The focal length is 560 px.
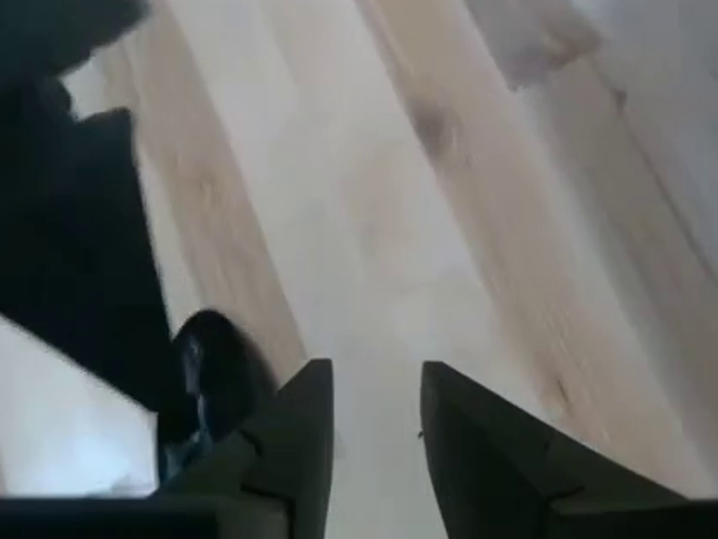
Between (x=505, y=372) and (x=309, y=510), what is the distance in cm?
17.4

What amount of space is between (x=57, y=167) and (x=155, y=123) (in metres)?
0.192

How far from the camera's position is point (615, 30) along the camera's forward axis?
0.232m

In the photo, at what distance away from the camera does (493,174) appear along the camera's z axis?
0.795 feet

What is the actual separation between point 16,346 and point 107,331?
0.237 m

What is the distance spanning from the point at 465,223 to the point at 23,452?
285 millimetres

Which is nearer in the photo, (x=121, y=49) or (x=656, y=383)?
(x=656, y=383)

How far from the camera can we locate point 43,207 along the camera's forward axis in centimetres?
12.8

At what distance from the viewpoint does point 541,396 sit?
22.5 cm

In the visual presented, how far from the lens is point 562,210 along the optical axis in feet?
0.759

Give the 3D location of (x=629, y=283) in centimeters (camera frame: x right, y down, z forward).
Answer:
(10.3, 0.5, 22.0)

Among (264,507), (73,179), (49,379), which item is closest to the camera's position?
(264,507)

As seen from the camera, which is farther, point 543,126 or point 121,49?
point 121,49

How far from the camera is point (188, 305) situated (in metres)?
0.287

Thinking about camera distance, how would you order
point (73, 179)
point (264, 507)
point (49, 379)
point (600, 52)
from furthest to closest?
point (49, 379), point (600, 52), point (73, 179), point (264, 507)

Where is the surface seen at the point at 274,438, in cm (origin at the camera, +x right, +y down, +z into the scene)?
(-1.1, 2.2, 7.1)

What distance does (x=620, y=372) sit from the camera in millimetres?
217

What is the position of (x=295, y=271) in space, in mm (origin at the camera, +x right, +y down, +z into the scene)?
(-31, 1, 269)

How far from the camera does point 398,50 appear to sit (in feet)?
0.867

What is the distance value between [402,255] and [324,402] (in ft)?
0.553

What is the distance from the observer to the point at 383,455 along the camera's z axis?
0.799 feet

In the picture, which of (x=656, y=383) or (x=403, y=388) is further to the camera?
(x=403, y=388)

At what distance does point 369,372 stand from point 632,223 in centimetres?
12.3
